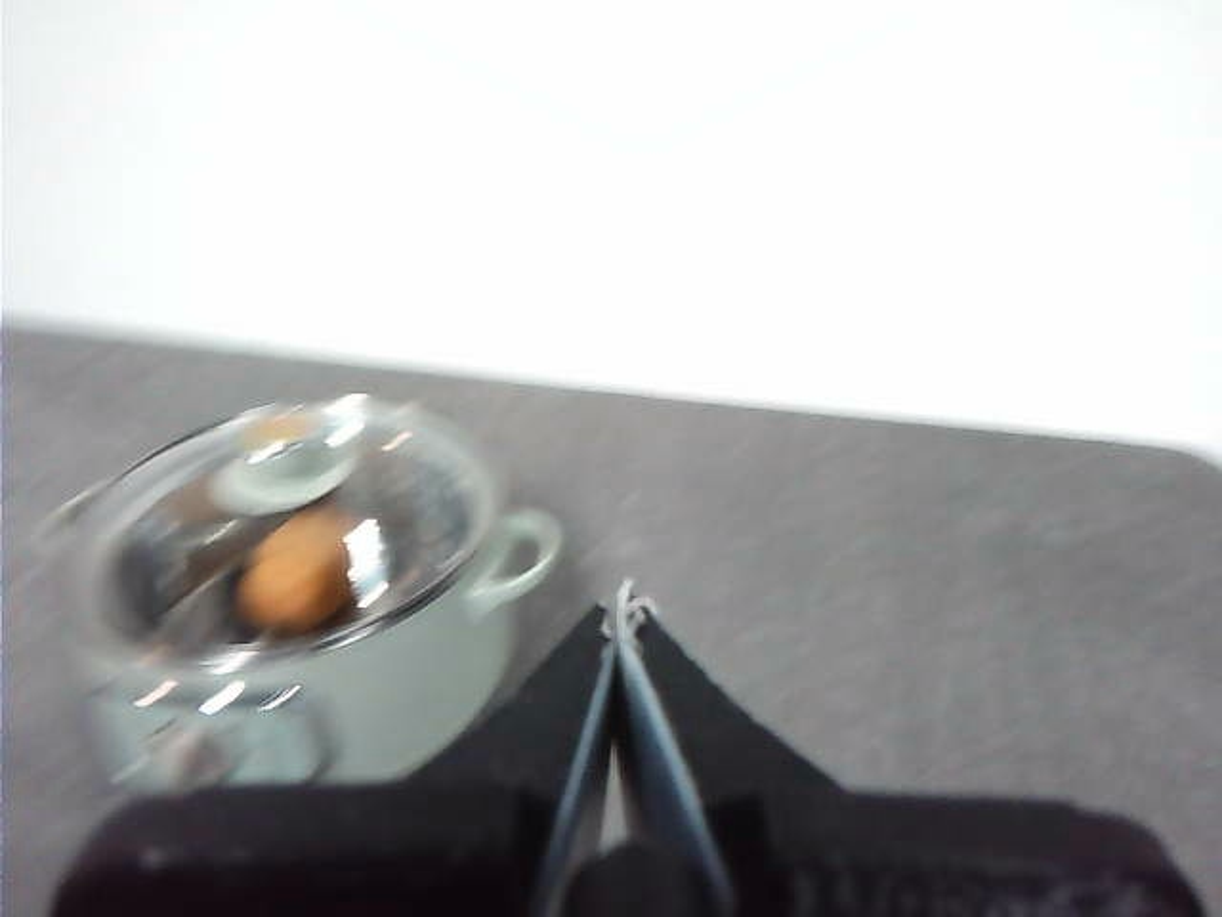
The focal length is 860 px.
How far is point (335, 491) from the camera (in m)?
0.502
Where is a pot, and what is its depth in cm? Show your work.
Pixel: (226, 677)
Edges: (72, 623), (551, 565)
Size in pixels = √((551 - 72)² + (623 - 565)²) = 482 px
Actual size ≈ 25.6 cm
Distance from the camera = focal length × actual size / size in pixels = 860 × 25.6 / 482 = 45.7 cm
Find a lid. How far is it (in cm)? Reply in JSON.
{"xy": [260, 535], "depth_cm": 58.9}
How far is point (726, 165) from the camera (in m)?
0.770
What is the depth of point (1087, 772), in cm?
52.3
